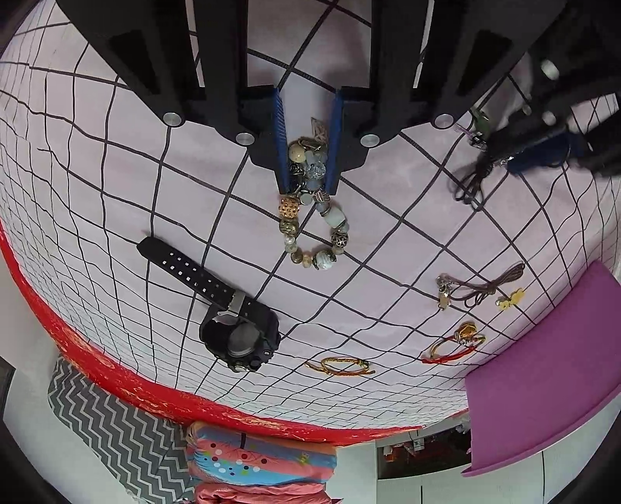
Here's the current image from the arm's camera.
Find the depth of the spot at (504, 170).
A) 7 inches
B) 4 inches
B
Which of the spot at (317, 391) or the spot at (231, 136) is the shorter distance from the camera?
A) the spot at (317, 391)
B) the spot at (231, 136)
B
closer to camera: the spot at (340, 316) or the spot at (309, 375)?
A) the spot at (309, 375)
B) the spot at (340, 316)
B
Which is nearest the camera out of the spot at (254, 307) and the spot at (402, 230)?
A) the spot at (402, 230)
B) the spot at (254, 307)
A
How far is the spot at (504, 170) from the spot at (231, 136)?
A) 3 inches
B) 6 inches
B
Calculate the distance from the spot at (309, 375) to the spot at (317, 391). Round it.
3 inches
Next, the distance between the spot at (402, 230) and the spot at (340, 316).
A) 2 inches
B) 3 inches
B
